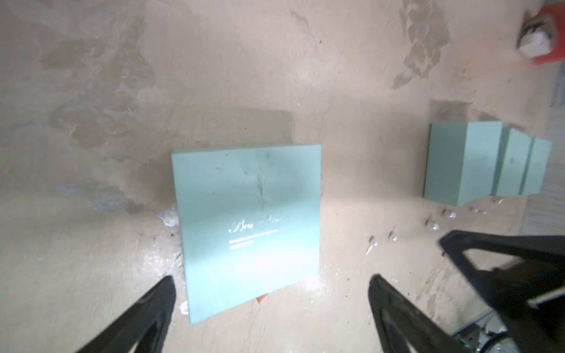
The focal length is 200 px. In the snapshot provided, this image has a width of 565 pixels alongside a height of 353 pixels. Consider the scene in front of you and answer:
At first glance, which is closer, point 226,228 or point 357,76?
point 226,228

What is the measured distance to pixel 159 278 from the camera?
13.1cm

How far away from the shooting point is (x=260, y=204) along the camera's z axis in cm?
11.7

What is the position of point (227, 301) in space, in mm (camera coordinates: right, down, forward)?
(-27, 72, 116)

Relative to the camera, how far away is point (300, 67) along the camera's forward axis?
0.154 metres

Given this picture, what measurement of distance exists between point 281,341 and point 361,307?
11.0 cm

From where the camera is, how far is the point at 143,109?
0.114 meters

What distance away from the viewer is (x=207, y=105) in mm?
128

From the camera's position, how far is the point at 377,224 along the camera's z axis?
22.6 cm

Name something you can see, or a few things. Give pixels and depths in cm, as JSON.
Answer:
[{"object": "worktop", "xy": [351, 122], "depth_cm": 18.5}]

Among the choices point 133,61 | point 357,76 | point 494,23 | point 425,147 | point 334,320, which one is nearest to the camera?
point 133,61

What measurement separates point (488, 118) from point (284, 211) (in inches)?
15.70

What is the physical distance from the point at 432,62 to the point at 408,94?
0.052 meters

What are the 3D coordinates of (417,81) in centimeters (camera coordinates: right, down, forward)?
(16.2, -9.4, 22.0)

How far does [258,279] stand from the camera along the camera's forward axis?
124mm

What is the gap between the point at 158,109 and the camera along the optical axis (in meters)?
0.117

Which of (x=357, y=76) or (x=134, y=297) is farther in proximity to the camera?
(x=357, y=76)

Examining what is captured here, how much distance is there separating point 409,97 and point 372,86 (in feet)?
0.206
